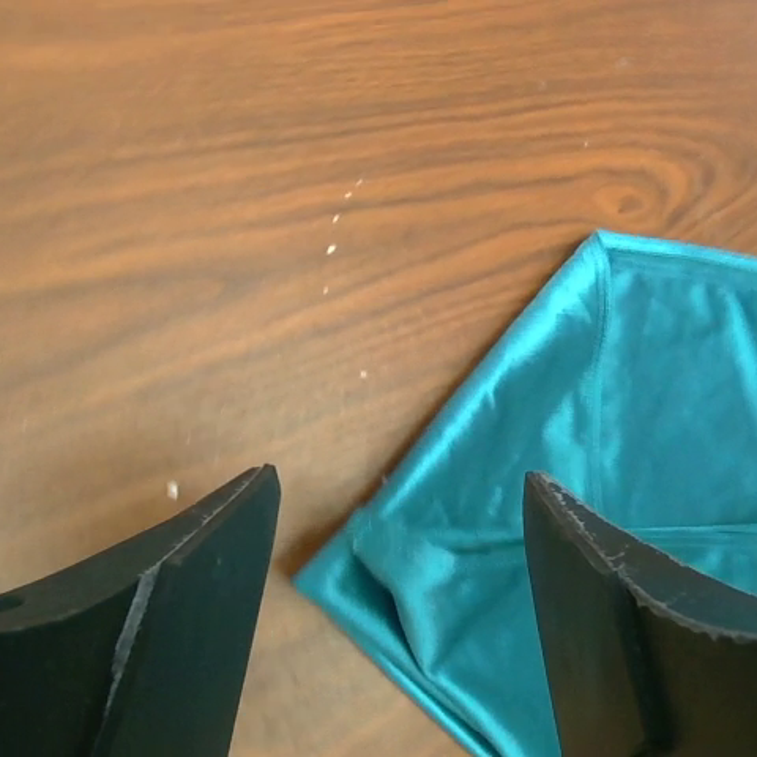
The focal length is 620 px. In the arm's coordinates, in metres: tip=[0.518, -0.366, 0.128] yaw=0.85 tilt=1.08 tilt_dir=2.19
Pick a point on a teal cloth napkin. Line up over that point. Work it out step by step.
Teal cloth napkin: at (648, 382)
Going straight down, the gripper lands at: (301, 490)
Gap right in the image ≈ 0.182 m
Gap up in the image ≈ 0.058 m
Image right, in the arm's axes = (cos(yaw), sin(yaw)) = (cos(0.85), sin(0.85)) = (0.660, 0.751)
Image up, in the arm's axes = (-sin(yaw), cos(yaw)) = (-0.751, 0.660)
Move = gap right × image right + gap up × image up = 0.182 × (0.660, 0.751) + 0.058 × (-0.751, 0.660) = (0.077, 0.175) m
Target = tip + move = (0.518, -0.366) + (0.077, 0.175) = (0.595, -0.191) m
Length of the move = √(0.077² + 0.175²) = 0.191 m
Already lined up (within 0.02 m)? 0.191 ≥ 0.02, so no
